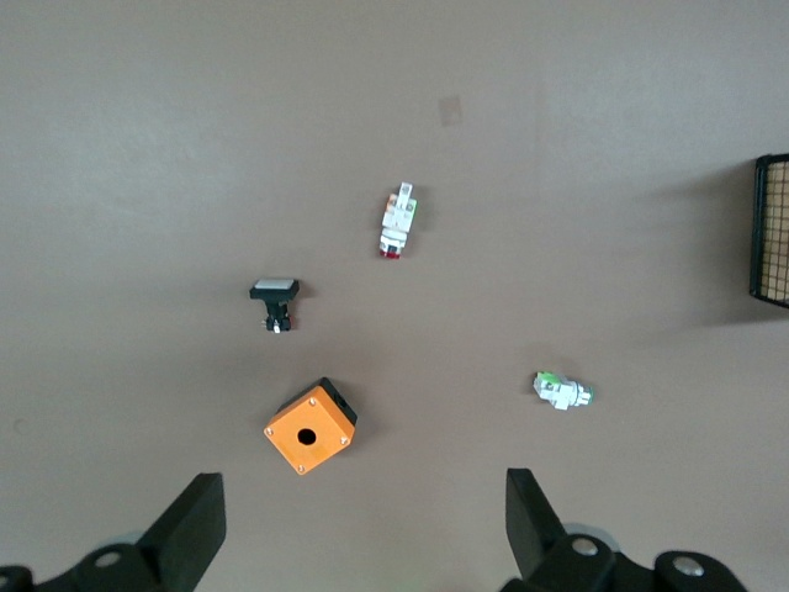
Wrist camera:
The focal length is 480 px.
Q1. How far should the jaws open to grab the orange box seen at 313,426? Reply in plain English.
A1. It measures about 0.098 meters.

